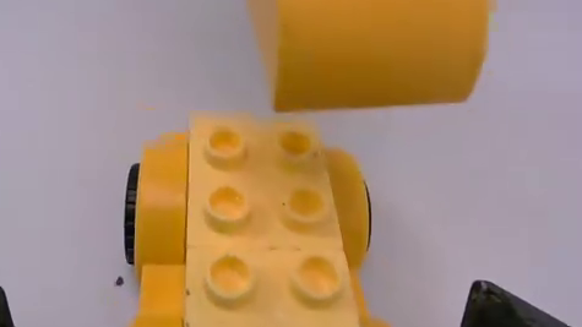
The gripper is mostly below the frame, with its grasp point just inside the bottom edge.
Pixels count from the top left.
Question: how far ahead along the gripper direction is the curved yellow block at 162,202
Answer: 0.7 in

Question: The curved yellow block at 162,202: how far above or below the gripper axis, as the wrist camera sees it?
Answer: 0.5 in up

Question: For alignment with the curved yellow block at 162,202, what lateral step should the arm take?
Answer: 0.7 in left

